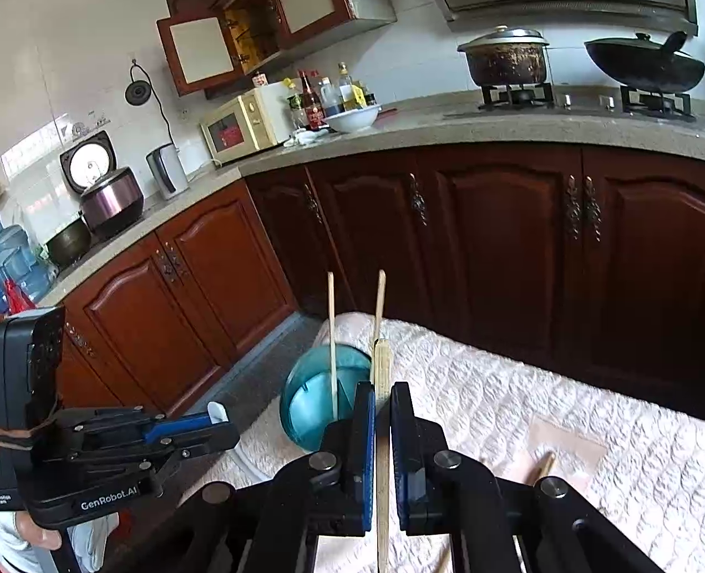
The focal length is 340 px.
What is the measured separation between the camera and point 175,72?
3.612 ft

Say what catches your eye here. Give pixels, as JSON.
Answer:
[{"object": "chopstick", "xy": [382, 467]}]

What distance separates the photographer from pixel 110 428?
17.3 cm

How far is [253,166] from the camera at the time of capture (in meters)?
1.213

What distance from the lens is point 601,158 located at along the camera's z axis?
508mm

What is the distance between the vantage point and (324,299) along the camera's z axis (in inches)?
57.65

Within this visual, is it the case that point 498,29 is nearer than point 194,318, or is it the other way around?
point 498,29

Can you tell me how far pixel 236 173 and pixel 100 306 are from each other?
0.730 meters

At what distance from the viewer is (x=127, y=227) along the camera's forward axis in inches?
42.07

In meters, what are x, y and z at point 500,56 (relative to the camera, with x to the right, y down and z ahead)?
(0.347, -0.571, 0.641)

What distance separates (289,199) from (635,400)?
3.828 feet

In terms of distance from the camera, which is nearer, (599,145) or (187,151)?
(599,145)

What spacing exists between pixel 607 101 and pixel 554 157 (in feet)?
0.702

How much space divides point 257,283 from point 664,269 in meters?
1.434

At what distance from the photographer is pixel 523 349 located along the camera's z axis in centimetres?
92.1

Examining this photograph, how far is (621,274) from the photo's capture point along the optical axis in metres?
0.597

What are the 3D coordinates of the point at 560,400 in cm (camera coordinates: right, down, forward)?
(23.6, 12.7, 32.2)

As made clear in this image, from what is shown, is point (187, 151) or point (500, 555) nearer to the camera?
point (500, 555)
